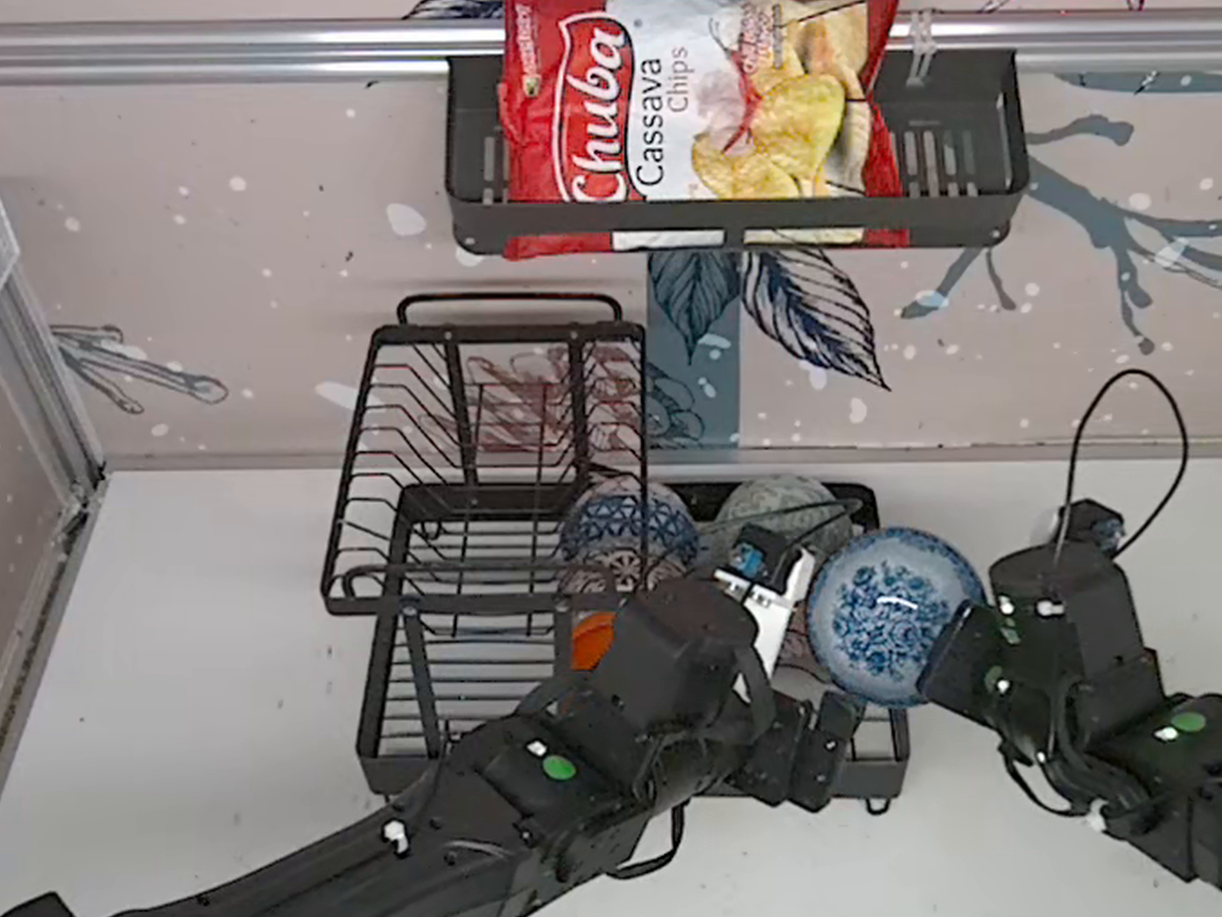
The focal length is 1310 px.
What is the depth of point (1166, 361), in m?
1.23
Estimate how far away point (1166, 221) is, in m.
1.12
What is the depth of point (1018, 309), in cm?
119.1
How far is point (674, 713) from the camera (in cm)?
63.1
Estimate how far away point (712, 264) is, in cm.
115.0
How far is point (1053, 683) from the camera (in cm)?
65.3
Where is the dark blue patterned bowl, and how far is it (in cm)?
(630, 527), 114.0 cm
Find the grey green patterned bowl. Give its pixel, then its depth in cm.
(780, 502), 112.9 cm
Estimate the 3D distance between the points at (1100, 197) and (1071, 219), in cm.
2.9
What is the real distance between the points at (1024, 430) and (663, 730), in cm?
77.6
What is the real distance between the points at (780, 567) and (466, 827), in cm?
24.1
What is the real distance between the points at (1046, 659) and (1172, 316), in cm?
66.8
